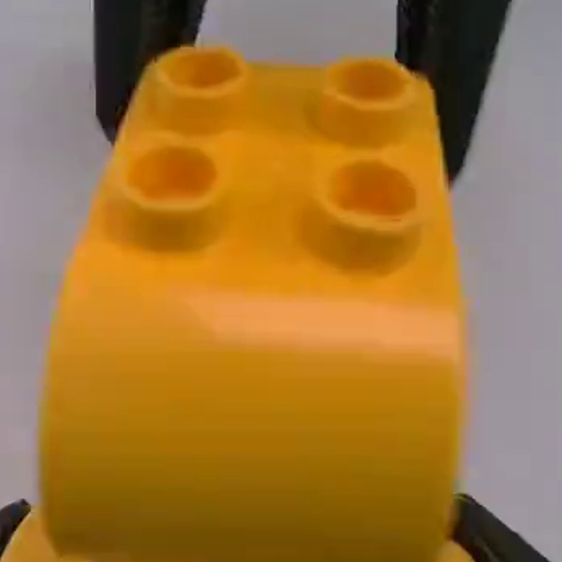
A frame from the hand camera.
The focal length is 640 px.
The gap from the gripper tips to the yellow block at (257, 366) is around 6 centimeters.
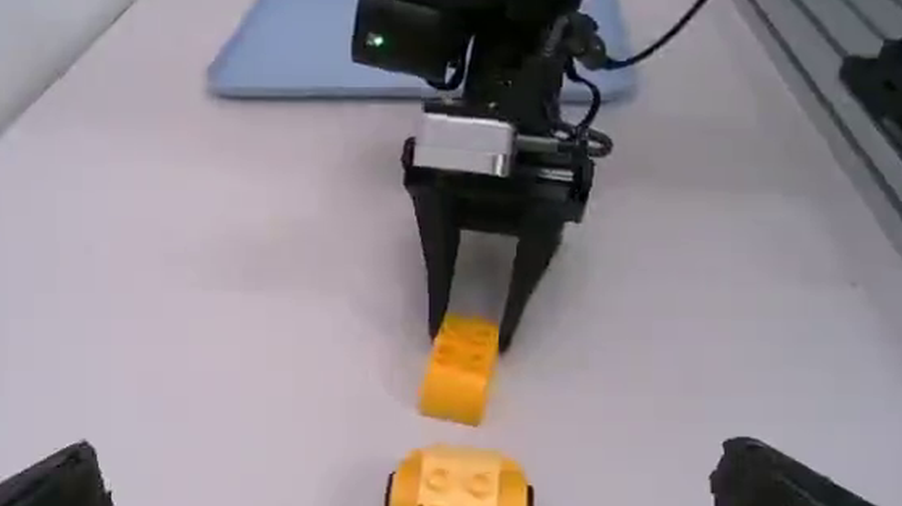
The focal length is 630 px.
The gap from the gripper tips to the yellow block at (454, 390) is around 22 centimeters.
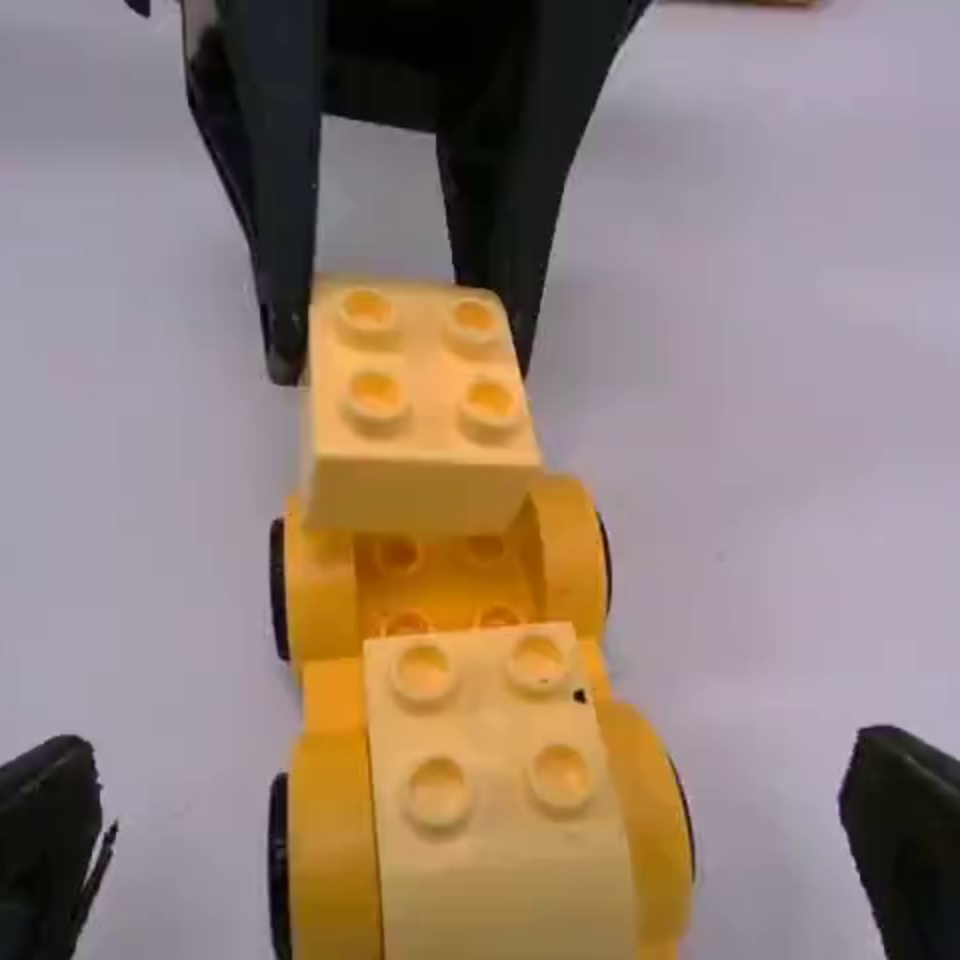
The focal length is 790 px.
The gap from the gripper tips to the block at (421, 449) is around 4 centimeters.
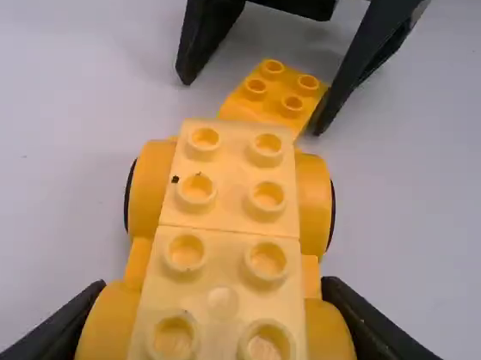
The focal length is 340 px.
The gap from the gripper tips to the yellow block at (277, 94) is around 9 centimeters.
